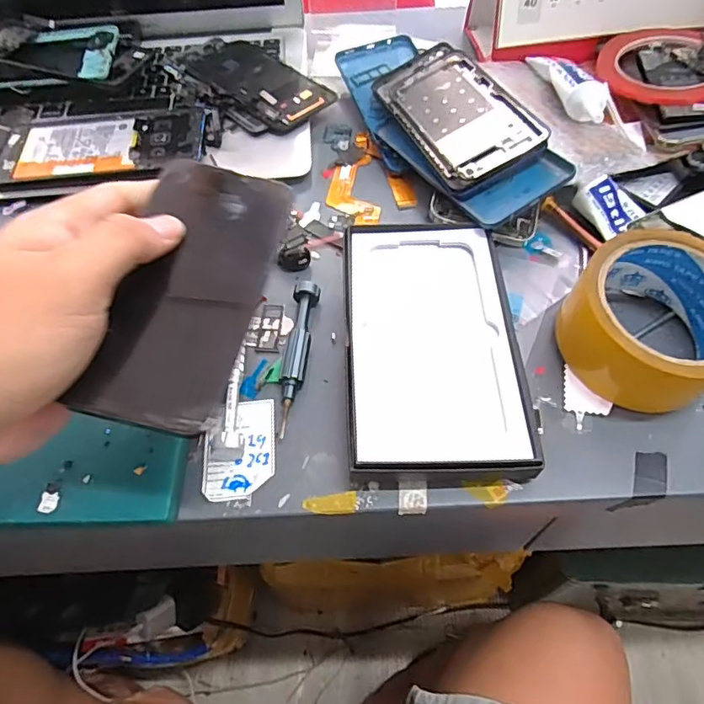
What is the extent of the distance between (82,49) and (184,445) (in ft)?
1.34

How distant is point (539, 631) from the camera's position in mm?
440

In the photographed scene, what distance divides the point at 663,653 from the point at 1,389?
1.05 meters

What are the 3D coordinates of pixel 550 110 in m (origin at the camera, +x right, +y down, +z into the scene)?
(0.158, -0.192, 0.418)

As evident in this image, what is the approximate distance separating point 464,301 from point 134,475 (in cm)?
22.0

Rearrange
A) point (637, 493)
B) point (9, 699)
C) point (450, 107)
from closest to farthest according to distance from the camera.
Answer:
1. point (637, 493)
2. point (450, 107)
3. point (9, 699)

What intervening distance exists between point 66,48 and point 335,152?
0.922 ft

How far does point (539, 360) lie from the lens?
32.7 cm

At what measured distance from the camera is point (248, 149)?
43.9 centimetres

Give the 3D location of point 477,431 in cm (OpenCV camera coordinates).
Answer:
(6.9, 4.4, 28.9)

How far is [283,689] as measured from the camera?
0.85m

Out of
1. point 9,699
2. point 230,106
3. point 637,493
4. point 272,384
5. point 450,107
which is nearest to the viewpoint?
point 637,493

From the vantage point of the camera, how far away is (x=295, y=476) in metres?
0.29

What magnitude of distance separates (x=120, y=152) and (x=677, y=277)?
416 mm

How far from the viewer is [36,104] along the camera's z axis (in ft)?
1.55

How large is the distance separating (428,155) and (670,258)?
0.593 ft

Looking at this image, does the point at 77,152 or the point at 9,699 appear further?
the point at 9,699

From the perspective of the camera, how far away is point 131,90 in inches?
19.15

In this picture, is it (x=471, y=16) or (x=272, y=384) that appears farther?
(x=471, y=16)

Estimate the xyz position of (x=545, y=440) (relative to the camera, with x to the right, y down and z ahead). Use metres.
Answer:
(0.111, 0.051, 0.301)

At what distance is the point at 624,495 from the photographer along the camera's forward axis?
0.28 metres

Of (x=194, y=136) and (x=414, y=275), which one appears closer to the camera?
(x=414, y=275)

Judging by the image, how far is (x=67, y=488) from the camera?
0.914ft
